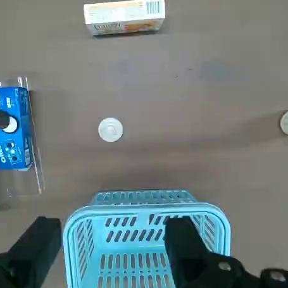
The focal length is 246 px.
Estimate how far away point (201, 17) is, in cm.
56.0
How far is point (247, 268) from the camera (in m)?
0.680
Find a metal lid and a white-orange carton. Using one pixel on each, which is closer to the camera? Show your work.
Metal lid: pixel (110, 130), depth ~ 60.5 cm
White-orange carton: pixel (124, 16), depth ~ 46.8 cm
Compare the depths: 46.8 < 60.5
Closer to the camera: white-orange carton
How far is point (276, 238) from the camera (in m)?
0.666
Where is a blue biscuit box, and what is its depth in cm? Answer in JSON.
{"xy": [10, 136], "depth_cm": 52.0}
